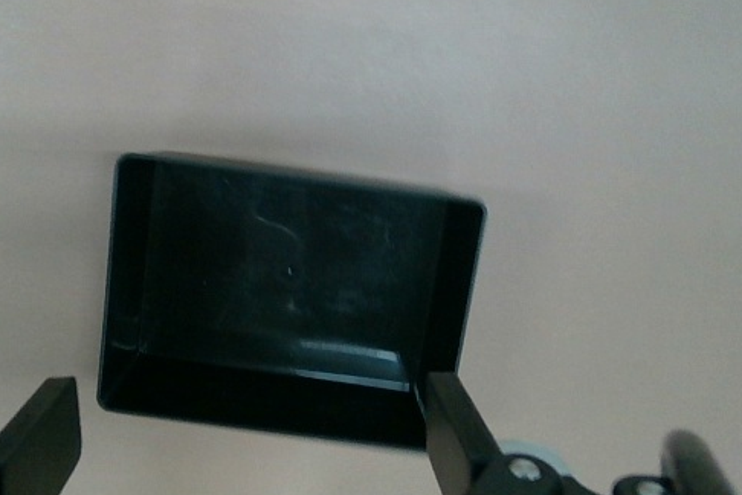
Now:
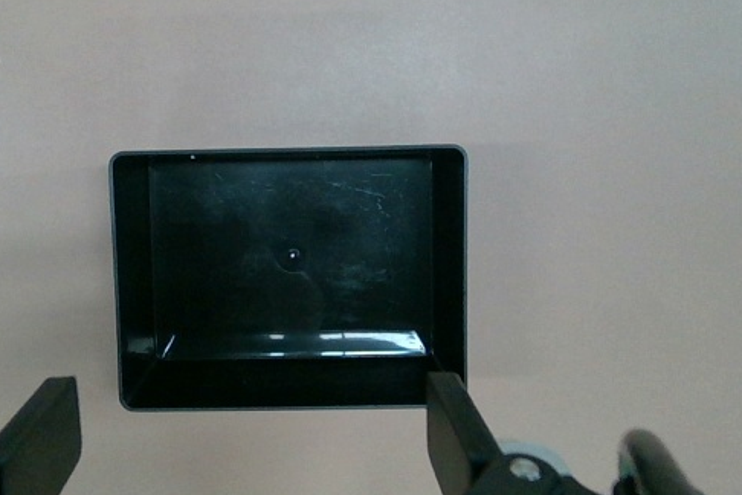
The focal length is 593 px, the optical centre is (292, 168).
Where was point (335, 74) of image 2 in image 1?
[362, 93]
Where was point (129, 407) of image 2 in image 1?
[105, 406]
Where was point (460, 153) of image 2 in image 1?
[481, 209]
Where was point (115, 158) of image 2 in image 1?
[123, 159]
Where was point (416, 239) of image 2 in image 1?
[418, 274]
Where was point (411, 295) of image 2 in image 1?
[404, 329]
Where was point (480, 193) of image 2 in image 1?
[491, 237]
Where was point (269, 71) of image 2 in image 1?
[294, 80]
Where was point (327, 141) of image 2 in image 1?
[343, 161]
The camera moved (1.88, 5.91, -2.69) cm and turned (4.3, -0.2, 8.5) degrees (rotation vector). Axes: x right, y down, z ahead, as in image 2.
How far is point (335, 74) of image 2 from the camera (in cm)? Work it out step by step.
Match in image 1: (362, 93)
Lens distortion: small
With the camera's turn undone = (362, 93) rotated by (-4.3, 0.2, -8.5) degrees = (355, 128)
Parallax in y = 128 - 74 = 54 px
Pixels from centre = 128 - 168 = -40 px
Depth = (focal length × move down - pixels from centre × move ahead) / parallax = (593 × 5.91 - (-40) × (-2.69)) / 54 = (3504.63 - 107.6) / 54 = 3397.03 / 54 = 62.9 cm
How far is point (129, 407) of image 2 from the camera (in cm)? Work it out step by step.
Match in image 1: (105, 406)
Lens distortion: small
With the camera's turn undone = (105, 406) rotated by (-4.3, 0.2, -8.5) degrees = (143, 485)
Parallax in y = 485 - 407 = 78 px
Pixels from centre = 485 - 168 = 317 px
Depth = (focal length × move down - pixels from centre × move ahead) / parallax = (593 × 5.91 - 317 × (-2.69)) / 78 = (3504.63 - (-852.73)) / 78 = 4357.36 / 78 = 55.9 cm
